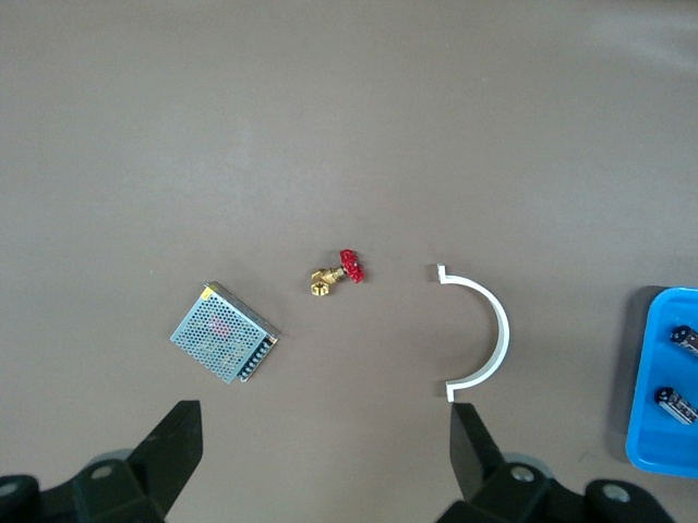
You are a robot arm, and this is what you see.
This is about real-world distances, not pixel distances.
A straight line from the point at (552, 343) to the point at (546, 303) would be 6.0 cm long.
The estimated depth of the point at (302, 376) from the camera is 64.3 cm.
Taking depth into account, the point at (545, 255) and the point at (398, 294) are 21.7 cm apart.
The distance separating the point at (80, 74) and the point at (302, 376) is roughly 55.9 cm.
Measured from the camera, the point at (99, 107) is 62.4 cm away.
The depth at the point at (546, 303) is 60.6 cm.
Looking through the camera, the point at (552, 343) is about 61.1 cm away.
